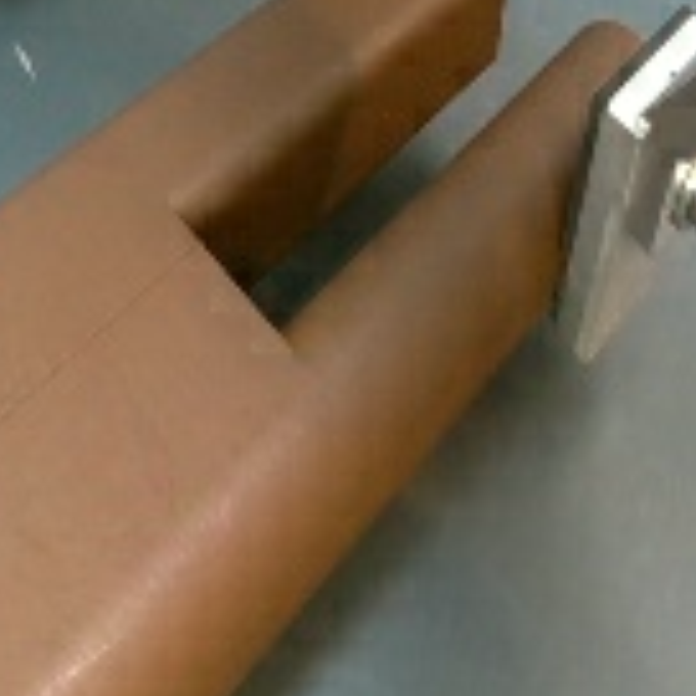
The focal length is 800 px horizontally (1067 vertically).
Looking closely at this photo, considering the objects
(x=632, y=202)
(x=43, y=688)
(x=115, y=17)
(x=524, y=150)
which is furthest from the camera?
(x=115, y=17)

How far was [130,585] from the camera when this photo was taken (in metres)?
0.10

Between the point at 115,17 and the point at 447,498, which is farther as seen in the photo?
the point at 115,17

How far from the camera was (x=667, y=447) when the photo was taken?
0.463 feet

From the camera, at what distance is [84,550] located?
100 mm

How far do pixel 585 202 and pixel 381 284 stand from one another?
0.03 metres

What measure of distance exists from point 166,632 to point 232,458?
0.059ft

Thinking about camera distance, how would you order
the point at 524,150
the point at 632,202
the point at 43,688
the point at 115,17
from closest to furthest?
1. the point at 43,688
2. the point at 632,202
3. the point at 524,150
4. the point at 115,17

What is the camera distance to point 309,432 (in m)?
0.11

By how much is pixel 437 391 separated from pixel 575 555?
3.3cm

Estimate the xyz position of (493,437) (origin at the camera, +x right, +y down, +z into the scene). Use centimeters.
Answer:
(2.6, 1.2, 14.2)

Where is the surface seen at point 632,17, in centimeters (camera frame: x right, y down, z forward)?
(7.2, -6.3, 19.6)

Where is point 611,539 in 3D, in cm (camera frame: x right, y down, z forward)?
(4.4, 2.4, 13.3)

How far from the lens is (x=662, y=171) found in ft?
0.37

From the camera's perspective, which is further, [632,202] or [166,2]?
[166,2]

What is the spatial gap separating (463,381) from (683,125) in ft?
0.14

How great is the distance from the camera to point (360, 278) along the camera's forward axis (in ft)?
0.41

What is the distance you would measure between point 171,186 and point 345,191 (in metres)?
0.04

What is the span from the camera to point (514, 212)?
5.18 inches

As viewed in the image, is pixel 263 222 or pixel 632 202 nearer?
pixel 632 202

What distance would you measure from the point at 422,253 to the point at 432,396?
0.02 meters

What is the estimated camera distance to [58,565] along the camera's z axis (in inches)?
3.91

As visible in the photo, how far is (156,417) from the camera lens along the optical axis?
0.358 ft
